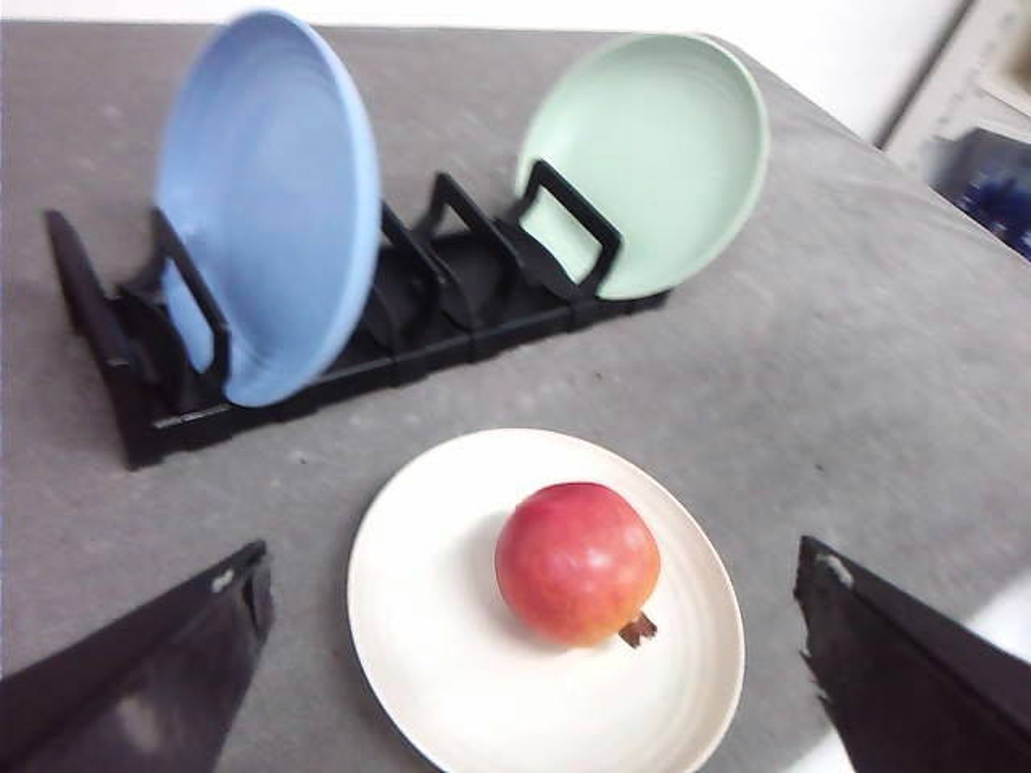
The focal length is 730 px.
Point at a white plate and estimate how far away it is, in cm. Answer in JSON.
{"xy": [437, 678], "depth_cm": 35.0}
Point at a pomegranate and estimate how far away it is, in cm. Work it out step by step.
Location: (579, 561)
Edge pixels: (495, 564), (661, 564)
Size in pixels = 661 − 495 = 166 px
Physical size ≈ 8.3 cm
Depth = focal length × physical size ÷ size in pixels = 730 × 8.3 ÷ 166 = 36.5 cm
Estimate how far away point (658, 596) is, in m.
0.408
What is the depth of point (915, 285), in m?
0.740
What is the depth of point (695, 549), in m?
0.415
